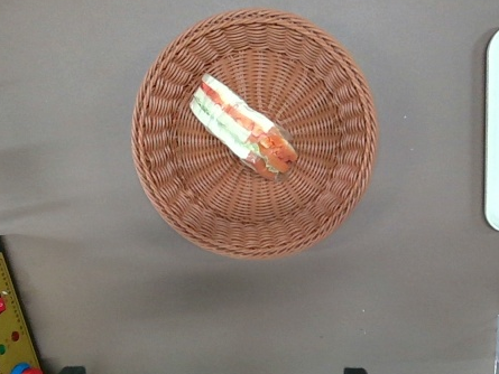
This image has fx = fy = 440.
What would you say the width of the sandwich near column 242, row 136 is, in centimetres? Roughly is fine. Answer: approx. 5 centimetres
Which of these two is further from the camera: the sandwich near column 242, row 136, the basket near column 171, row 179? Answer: the basket
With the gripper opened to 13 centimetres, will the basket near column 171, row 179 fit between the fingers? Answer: no
